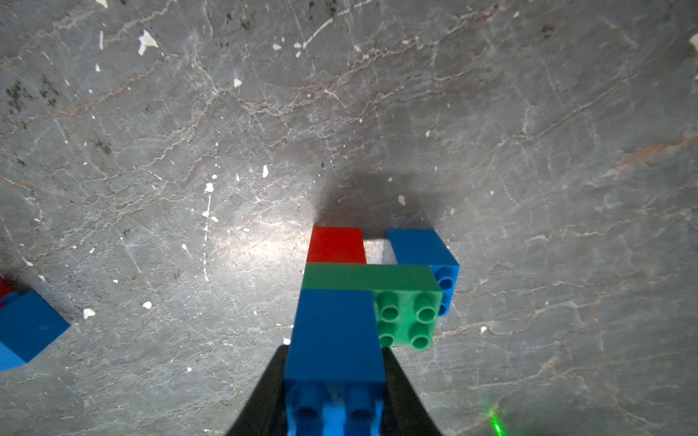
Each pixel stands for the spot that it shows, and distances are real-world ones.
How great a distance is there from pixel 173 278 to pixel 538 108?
25.3 cm

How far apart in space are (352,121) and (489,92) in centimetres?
7.3

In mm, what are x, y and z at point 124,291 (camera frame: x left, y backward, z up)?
(162, -186, -52)

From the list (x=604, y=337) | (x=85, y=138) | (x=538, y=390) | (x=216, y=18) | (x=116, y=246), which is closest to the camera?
(x=216, y=18)

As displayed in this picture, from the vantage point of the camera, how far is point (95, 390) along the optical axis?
0.236 m

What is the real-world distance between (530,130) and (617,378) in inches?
9.28

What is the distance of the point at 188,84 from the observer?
5.11 inches

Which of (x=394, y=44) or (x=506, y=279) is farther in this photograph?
(x=506, y=279)

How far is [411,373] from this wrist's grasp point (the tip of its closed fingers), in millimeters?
159

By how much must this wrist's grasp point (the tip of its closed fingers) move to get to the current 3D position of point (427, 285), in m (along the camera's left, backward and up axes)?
(-0.041, -0.016, 0.022)

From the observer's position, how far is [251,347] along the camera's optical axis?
0.207 metres

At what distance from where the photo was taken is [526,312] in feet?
0.612

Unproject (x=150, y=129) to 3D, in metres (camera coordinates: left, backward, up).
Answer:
(0.106, -0.139, 0.047)

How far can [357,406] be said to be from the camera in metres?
0.070

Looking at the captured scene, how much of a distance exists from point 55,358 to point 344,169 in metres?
0.304

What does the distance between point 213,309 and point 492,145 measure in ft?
0.717

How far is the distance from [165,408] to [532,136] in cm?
37.2

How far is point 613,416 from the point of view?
23.5 centimetres

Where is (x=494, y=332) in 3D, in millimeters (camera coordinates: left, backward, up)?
(-127, -195, -85)

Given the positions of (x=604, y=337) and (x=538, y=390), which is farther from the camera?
(x=538, y=390)

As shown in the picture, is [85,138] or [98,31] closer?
[98,31]

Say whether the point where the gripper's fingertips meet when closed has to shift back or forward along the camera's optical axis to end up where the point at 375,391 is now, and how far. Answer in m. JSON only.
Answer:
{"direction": "back", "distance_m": 0.023}

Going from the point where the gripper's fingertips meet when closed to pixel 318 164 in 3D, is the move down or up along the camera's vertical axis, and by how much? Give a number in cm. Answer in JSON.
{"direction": "up", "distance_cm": 8.0}

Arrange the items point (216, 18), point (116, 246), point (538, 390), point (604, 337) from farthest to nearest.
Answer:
point (538, 390) > point (604, 337) > point (116, 246) > point (216, 18)

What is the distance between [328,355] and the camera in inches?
3.09

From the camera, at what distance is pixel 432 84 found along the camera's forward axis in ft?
0.418

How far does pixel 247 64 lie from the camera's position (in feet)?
0.412
